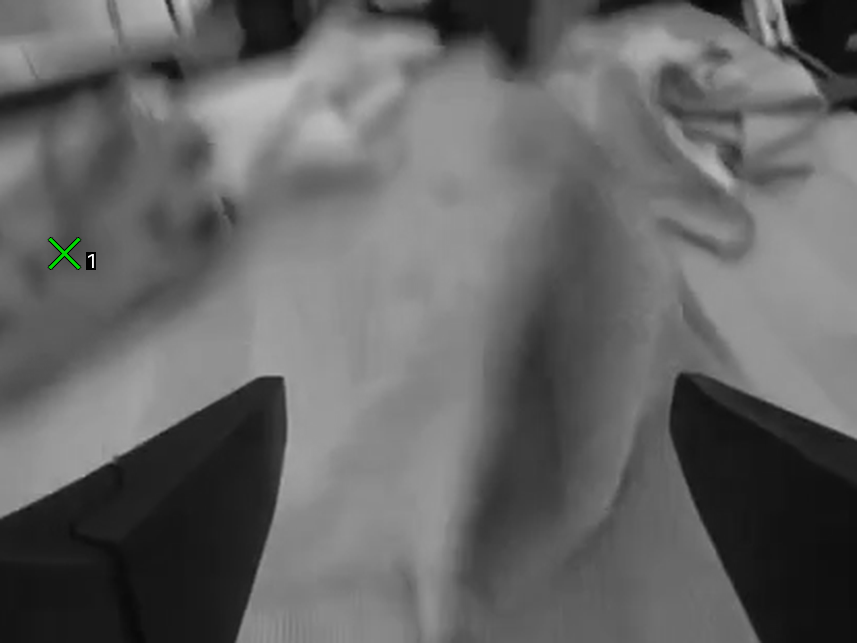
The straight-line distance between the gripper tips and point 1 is 342 mm.
